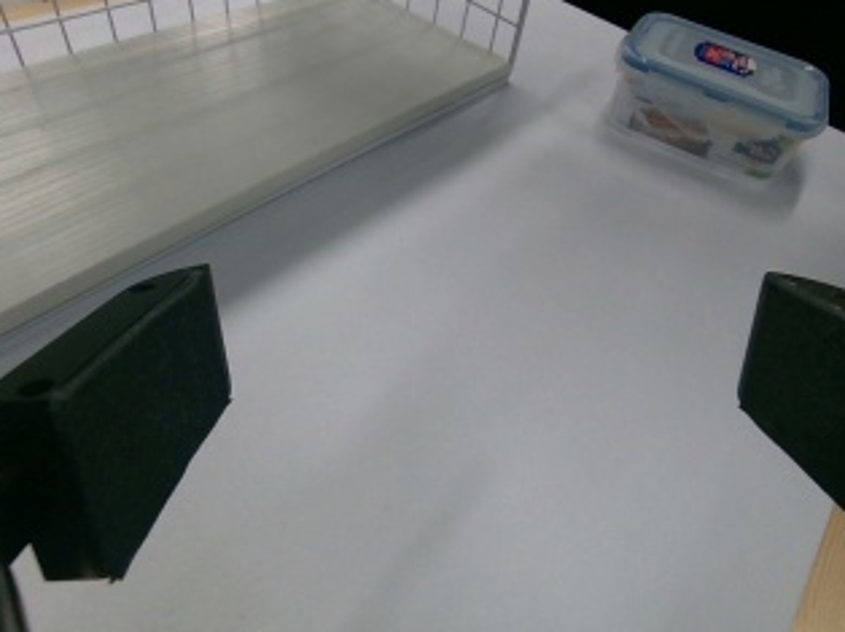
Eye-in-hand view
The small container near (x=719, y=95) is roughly 12.0 centimetres across.
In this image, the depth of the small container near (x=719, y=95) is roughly 33.9 centimetres.
